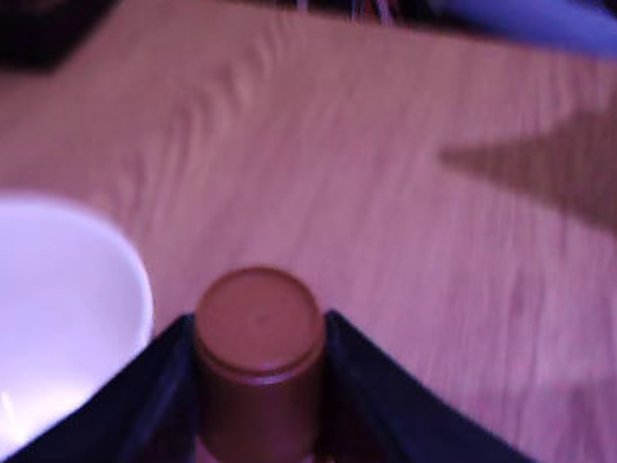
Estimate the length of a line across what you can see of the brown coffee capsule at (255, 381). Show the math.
Physical size ≈ 1.8 cm
Edge pixels: (201, 381), (321, 381)
Apparent size = 321 − 201 = 120 px
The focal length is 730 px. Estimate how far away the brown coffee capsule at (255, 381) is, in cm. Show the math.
Depth = focal length × physical size ÷ apparent size = 730 × 1.8 ÷ 120 = 10.9 cm
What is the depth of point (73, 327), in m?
0.21
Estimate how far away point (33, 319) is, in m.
0.21
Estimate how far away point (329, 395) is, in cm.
11.4
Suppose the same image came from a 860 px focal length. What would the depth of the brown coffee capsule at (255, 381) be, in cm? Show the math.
Depth = focal length × physical size ÷ apparent size = 860 × 1.8 ÷ 120 = 12.9 cm
